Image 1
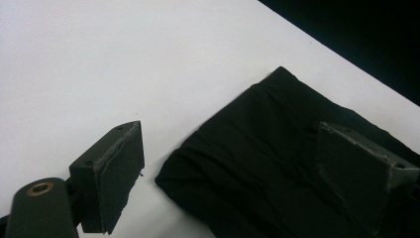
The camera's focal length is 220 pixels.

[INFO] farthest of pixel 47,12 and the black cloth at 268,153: Pixel 47,12
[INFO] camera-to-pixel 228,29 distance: 323 millimeters
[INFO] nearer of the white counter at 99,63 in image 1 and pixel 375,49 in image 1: The white counter at 99,63 in image 1
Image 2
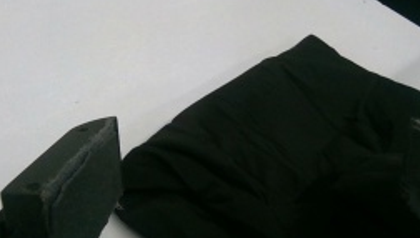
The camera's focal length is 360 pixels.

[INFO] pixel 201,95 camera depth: 217 millimeters
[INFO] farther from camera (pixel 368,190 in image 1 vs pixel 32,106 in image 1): Pixel 32,106 in image 1
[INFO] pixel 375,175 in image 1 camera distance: 62 millimeters
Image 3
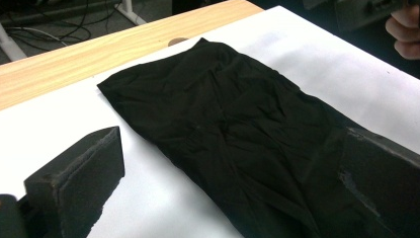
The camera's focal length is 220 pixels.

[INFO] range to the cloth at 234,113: 219 millimeters
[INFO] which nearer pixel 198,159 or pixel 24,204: Pixel 24,204
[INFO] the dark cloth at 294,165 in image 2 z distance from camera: 188 millimeters
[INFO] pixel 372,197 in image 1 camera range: 61 millimeters
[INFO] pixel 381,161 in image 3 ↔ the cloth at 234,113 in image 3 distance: 154 millimeters
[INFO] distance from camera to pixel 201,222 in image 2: 146 millimeters
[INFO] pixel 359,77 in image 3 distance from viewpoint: 330 millimeters
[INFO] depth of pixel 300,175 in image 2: 184 millimeters
